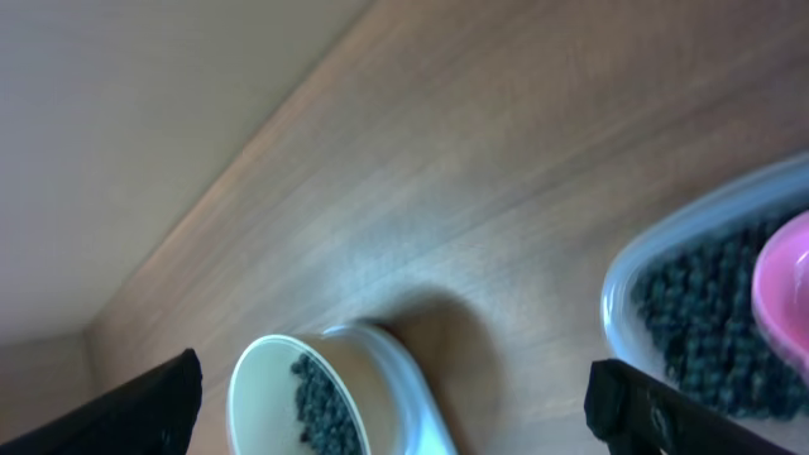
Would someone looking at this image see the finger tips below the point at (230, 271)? Yes.
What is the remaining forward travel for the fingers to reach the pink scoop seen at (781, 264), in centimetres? It's 9.1 cm.
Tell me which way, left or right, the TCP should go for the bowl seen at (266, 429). Left, that's it.
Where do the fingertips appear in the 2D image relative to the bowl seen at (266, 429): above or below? The fingertips appear above the bowl seen at (266, 429) in the 2D image.
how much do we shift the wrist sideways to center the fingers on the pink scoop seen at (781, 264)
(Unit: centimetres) Just about 17.3 cm to the right.
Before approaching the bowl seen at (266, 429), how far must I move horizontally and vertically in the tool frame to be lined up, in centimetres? The gripper should go 12.6 cm to the left and 25.8 cm down.
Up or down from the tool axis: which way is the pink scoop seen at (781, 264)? Move down.
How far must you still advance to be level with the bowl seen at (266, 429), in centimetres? 19.4 cm from the fingertips.
